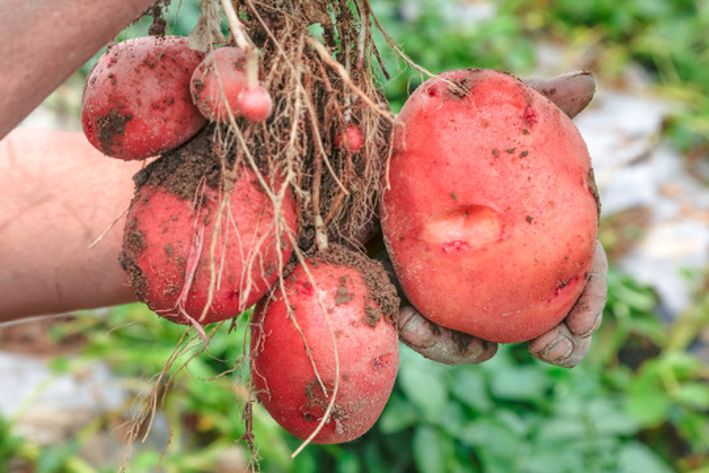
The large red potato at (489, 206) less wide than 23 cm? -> Yes.
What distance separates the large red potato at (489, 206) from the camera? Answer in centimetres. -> 50.9
